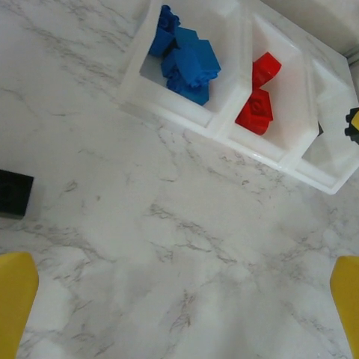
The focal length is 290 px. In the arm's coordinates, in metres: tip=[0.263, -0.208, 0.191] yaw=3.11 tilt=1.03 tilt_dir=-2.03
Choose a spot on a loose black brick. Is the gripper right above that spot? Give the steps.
Loose black brick: at (5, 193)
Spot straight below the gripper: (55, 282)
Gap right in the image ≈ -0.050 m
Gap up in the image ≈ 0.059 m
Image right, in the arm's axes = (cos(yaw), sin(yaw)) = (cos(3.11), sin(3.11)) = (-1.000, 0.032)
Image up, in the arm's axes = (-sin(yaw), cos(yaw)) = (-0.032, -1.000)
Move = gap right · image right + gap up · image up = -0.050 · (-1.000, 0.032) + 0.059 · (-0.032, -1.000) = (0.048, -0.061) m
Target = tip + move = (0.263, -0.208) + (0.048, -0.061) = (0.311, -0.269) m
Length of the move = √(0.048² + (-0.061)²) = 0.078 m
Lined up (within 0.02 m)? 0.078 ≥ 0.02, so no
